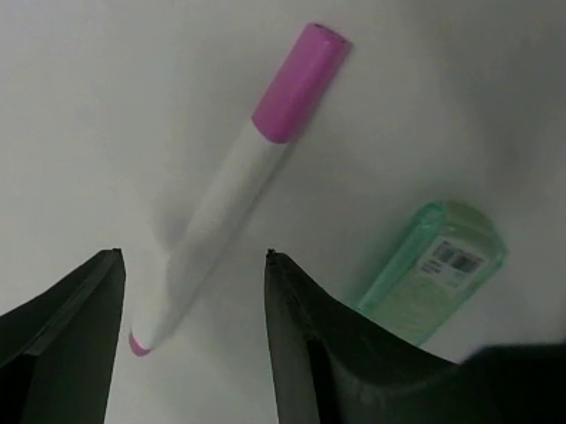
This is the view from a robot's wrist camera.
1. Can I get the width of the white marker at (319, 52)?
approximately 14 millimetres
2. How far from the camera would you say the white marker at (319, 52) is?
approximately 142 millimetres
